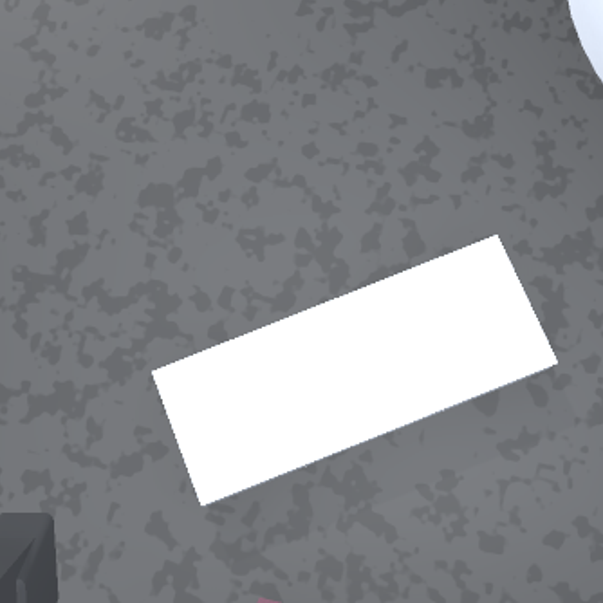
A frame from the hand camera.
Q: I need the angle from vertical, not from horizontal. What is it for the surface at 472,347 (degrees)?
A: 90
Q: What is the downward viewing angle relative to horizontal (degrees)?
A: 78
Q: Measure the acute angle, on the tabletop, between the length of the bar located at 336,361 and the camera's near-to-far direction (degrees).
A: 69
